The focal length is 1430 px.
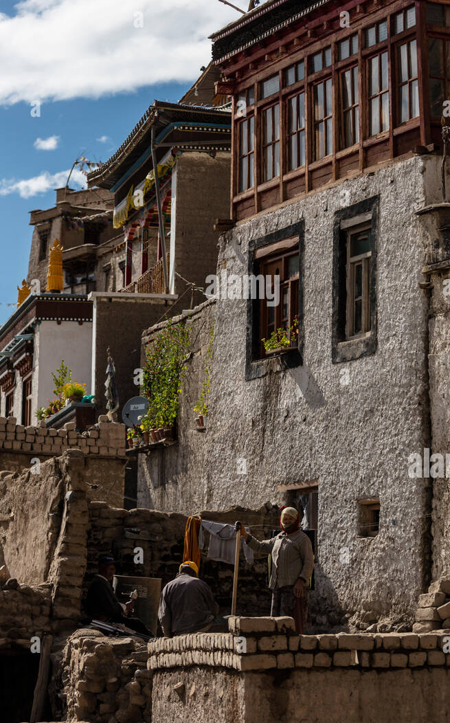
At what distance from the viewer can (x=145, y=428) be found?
2716 cm

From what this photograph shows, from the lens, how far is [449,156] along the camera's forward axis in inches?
746

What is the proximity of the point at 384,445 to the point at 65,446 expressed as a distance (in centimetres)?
693

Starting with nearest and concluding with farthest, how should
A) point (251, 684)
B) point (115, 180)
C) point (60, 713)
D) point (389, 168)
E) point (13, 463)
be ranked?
point (251, 684)
point (60, 713)
point (389, 168)
point (13, 463)
point (115, 180)

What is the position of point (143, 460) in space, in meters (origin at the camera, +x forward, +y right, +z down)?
(27.78, -1.58, 1.91)

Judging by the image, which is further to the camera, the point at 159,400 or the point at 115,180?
the point at 115,180

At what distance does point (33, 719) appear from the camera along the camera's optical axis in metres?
16.7

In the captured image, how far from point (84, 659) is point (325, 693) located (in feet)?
13.6

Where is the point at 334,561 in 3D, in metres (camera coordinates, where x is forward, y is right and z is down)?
(19.68, 1.51, 2.74)

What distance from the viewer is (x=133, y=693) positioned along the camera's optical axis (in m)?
14.4

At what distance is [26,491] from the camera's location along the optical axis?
19924 mm

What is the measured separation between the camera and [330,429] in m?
20.2

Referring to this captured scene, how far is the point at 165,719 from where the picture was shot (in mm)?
13012

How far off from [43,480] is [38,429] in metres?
4.90

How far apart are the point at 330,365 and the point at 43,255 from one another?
30.7m

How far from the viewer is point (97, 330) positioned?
98.9 feet

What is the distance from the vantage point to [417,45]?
19.2 m

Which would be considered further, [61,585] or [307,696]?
[61,585]

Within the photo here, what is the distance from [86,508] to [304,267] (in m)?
5.27

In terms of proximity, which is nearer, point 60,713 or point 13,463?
point 60,713

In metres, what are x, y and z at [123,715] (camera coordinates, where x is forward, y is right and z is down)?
(14.41, -1.02, 3.54)

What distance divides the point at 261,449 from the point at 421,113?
5860 millimetres

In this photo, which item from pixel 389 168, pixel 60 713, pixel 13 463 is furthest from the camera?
pixel 13 463
